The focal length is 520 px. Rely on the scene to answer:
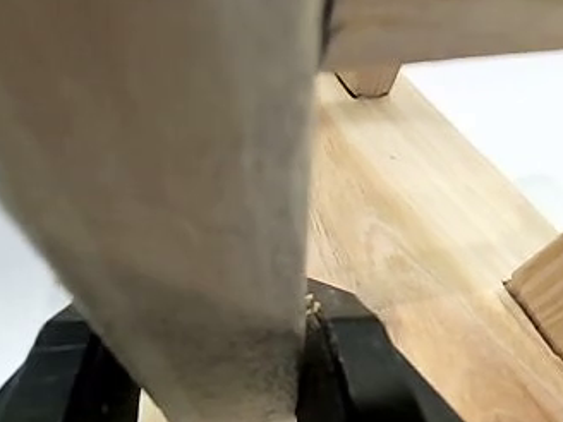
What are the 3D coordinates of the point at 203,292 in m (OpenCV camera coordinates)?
(-0.008, 0.008, 0.053)

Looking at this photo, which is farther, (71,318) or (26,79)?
(71,318)

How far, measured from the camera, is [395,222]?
21.9 cm

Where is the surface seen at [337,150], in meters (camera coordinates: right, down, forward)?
(0.025, -0.028, 0.255)

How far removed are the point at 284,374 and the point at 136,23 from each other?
5.4cm

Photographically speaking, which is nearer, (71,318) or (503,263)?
(71,318)

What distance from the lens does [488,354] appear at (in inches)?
6.54

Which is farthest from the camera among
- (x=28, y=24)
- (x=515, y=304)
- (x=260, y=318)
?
(x=515, y=304)

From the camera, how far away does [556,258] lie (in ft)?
0.575

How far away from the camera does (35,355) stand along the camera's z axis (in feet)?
0.207

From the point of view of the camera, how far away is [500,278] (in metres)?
0.199

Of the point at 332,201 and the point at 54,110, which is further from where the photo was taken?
the point at 332,201

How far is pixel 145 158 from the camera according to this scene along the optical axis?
0.040 meters

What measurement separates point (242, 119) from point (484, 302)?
0.555ft

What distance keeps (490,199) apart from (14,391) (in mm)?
211

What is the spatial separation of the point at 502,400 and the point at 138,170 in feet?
0.480

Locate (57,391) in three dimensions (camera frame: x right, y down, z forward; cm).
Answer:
(-2.7, 2.2, 5.8)

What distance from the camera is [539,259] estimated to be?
18.2 cm

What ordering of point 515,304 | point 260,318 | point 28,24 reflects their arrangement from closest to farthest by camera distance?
point 28,24, point 260,318, point 515,304

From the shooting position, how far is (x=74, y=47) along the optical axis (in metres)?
0.032

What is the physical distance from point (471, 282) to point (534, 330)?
0.025 meters

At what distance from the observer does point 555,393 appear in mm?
160
